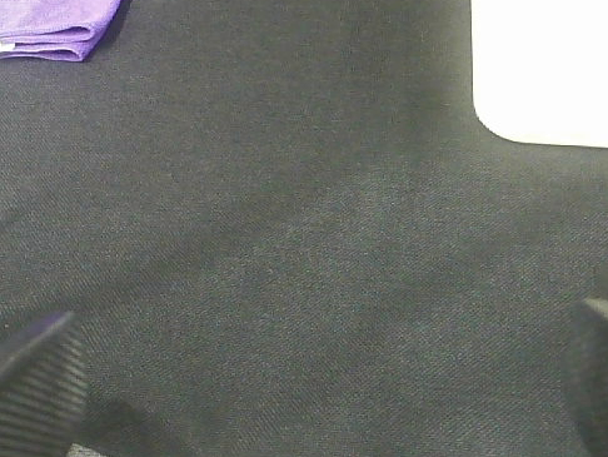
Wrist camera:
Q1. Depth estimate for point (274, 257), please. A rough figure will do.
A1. 37 cm.

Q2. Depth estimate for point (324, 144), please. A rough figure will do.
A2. 41 cm.

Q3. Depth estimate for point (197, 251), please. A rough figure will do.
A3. 38 cm.

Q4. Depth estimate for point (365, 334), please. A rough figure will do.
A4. 35 cm.

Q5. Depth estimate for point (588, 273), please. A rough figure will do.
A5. 36 cm.

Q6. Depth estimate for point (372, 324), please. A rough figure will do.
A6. 35 cm.

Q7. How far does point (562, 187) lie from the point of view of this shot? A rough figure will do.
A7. 38 cm.

